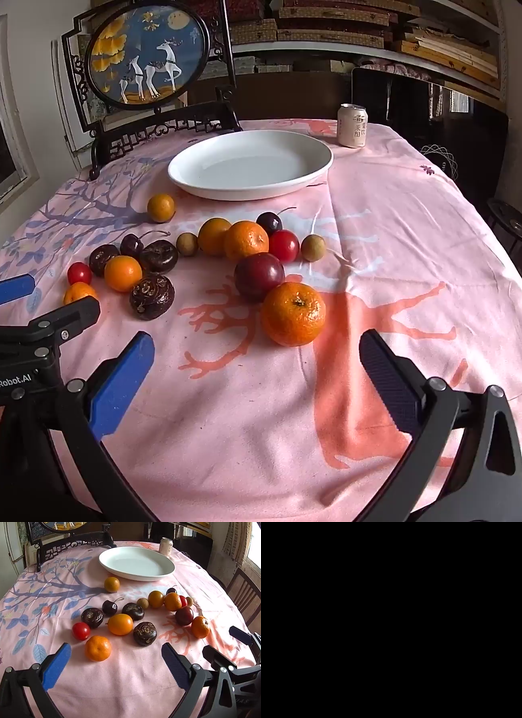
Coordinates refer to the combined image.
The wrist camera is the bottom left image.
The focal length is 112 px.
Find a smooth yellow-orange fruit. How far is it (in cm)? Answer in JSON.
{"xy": [120, 624], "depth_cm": 17.0}
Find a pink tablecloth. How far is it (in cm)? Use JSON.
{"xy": [116, 677], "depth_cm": 13.8}
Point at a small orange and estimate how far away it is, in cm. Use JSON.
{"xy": [98, 648], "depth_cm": 14.3}
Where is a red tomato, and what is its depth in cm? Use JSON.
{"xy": [81, 631], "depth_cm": 16.5}
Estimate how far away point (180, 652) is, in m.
0.161
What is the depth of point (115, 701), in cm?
11.3
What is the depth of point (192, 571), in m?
0.367
